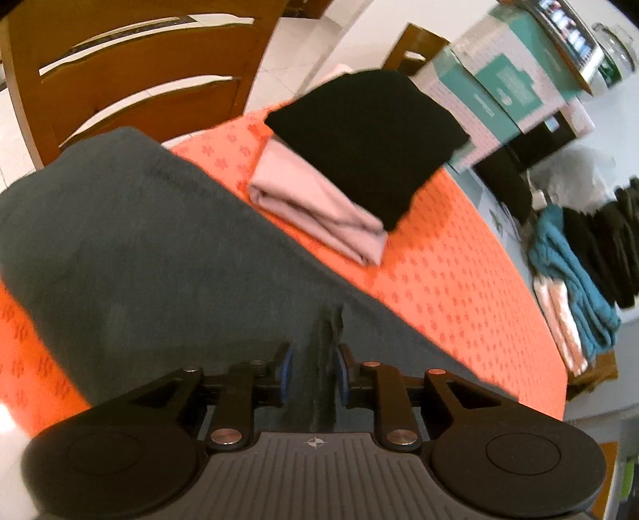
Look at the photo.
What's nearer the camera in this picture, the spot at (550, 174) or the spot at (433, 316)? spot at (433, 316)
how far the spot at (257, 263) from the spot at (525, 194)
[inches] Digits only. 25.4
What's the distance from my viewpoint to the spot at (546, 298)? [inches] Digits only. 19.4
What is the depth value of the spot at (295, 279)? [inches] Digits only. 8.6
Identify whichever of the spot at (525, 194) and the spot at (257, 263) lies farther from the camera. spot at (525, 194)
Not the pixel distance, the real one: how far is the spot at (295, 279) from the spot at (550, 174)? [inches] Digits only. 40.6
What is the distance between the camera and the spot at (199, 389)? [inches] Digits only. 3.4
